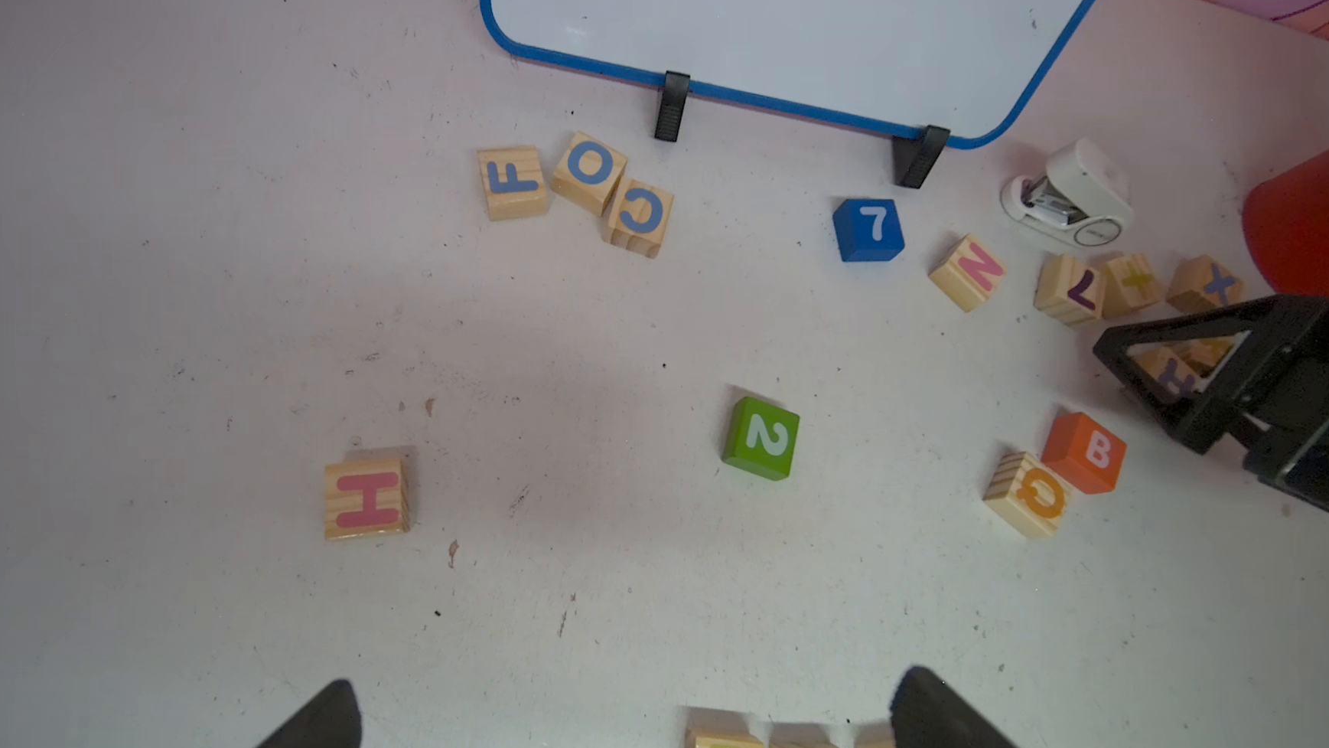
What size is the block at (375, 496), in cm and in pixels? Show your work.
Actual size ≈ 3.2 cm
Opposite edges: (325, 502), (405, 494)
Size in pixels = √((405 − 325)² + (502 − 494)²) = 80 px
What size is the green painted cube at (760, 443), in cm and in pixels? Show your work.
Actual size ≈ 3.2 cm
Opposite edges: (754, 473), (770, 404)
Size in pixels = √((770 − 754)² + (473 − 404)²) = 71 px
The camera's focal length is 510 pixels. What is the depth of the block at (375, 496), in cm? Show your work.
Distance from the camera = focal length × actual size / size in pixels = 510 × 3.2 / 80 = 20.4 cm
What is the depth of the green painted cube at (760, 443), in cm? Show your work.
Distance from the camera = focal length × actual size / size in pixels = 510 × 3.2 / 71 = 23.0 cm
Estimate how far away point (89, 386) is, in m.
0.220
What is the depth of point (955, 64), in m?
0.271
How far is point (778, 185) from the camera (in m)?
0.299
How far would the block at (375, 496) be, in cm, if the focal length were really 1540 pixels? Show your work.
Distance from the camera = focal length × actual size / size in pixels = 1540 × 3.2 / 80 = 61.6 cm
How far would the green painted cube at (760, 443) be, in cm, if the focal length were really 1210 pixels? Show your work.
Distance from the camera = focal length × actual size / size in pixels = 1210 × 3.2 / 71 = 54.5 cm
